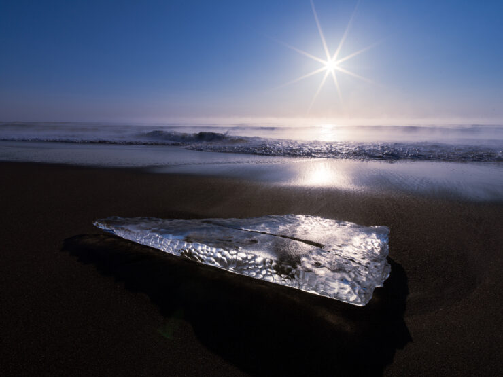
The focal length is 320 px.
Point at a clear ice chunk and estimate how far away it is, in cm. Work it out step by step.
Position in the image: (275, 249)
Edges: (94, 223), (389, 265)
Span in the image = √((389 − 94)² + (265 − 223)²) = 298 px
Real span ≈ 65.0 cm
Depth = focal length × real span ÷ span in the image = 320 × 65.0 ÷ 298 = 69.8 cm
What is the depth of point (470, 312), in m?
0.595
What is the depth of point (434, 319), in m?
0.573
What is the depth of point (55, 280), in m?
0.658
